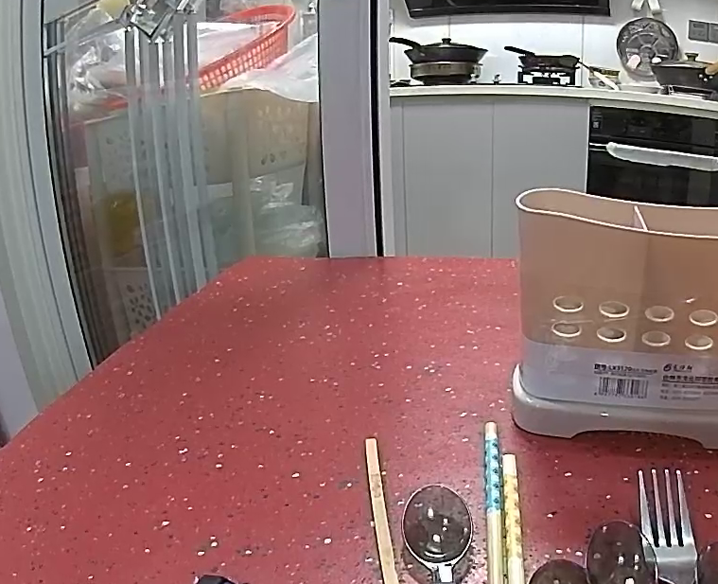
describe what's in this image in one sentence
A red speckled table with spoons, chopsticks, a fork and a beige plastic utensil holder on it, with a kitchen counter, pans and a glass door in the background.
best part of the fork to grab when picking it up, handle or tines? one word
Handle
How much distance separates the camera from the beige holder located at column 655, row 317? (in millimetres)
278 millimetres
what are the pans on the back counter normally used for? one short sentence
They're used for cooking food on a stove.
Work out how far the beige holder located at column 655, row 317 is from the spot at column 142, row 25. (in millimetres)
869 millimetres
